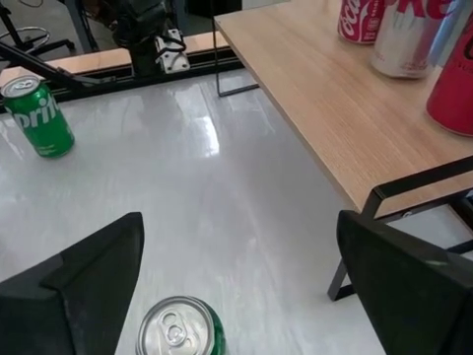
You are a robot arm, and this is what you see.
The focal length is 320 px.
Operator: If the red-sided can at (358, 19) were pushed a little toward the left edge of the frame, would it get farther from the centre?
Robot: no
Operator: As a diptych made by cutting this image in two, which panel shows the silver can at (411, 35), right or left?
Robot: right
